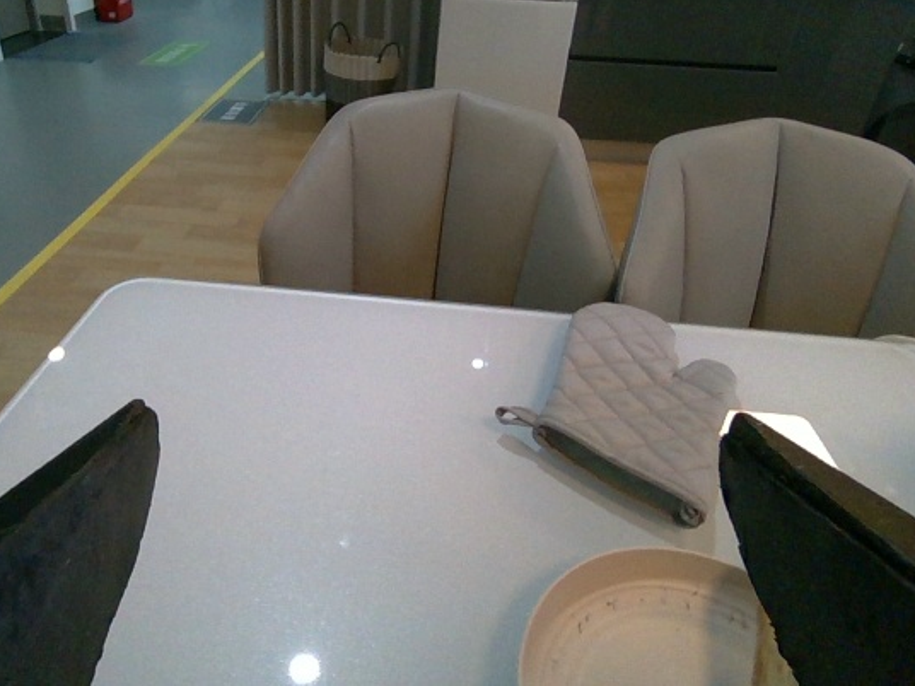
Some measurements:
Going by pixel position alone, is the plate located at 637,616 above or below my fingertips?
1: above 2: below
2
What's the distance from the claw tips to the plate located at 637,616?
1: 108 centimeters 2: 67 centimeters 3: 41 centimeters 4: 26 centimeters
3
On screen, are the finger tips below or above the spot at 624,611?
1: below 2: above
2
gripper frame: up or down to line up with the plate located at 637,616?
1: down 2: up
1
